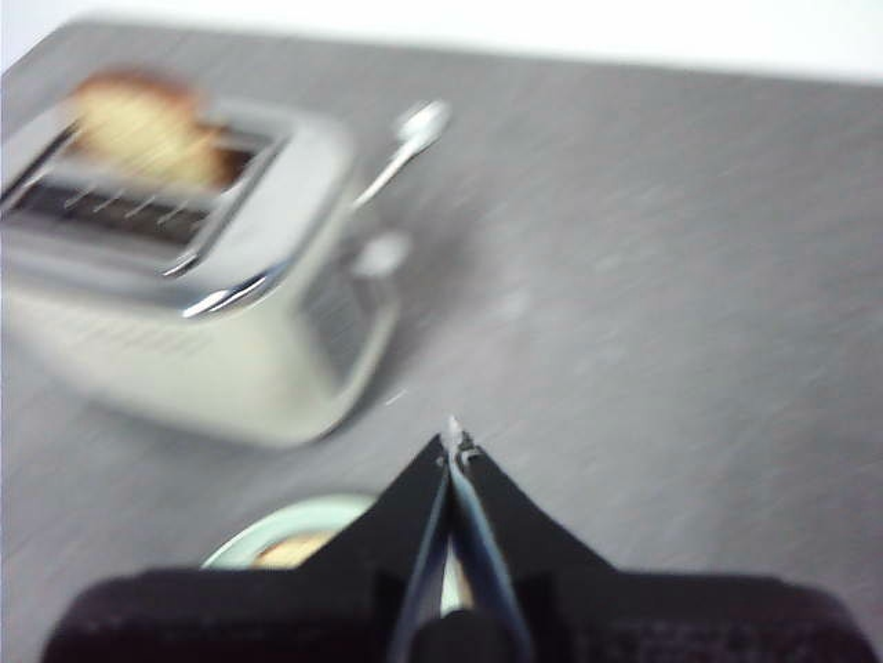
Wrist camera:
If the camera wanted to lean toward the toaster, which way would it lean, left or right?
left

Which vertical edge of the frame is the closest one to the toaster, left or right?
left

